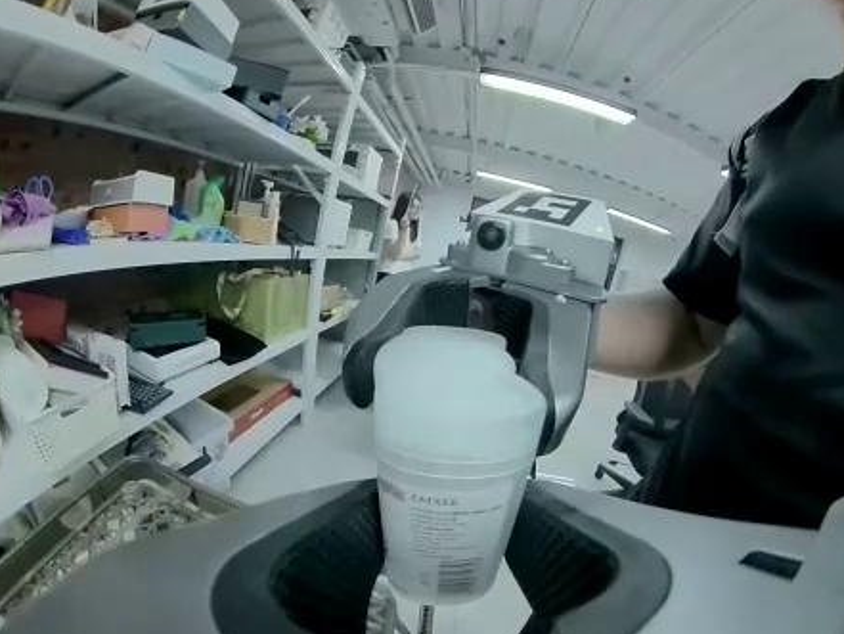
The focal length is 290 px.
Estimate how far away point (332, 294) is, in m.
1.67
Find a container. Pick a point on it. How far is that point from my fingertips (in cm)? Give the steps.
Where the fingertips would meet: pixel (464, 471), depth ≈ 11.0 cm
Container: pixel (460, 422), depth ≈ 7.5 cm
Ahead = object depth − fingertip depth = 7.5 − 11.0 = -3.5 cm
Right of the fingertips ≈ -0.4 cm
Down from the fingertips ≈ -3.1 cm
Distance = √(ahead² + right² + down²) = √((-3.5)² + (-0.4)² + (-3.1)²) = 4.7 cm
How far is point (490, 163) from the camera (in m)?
4.02
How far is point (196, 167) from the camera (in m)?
0.96
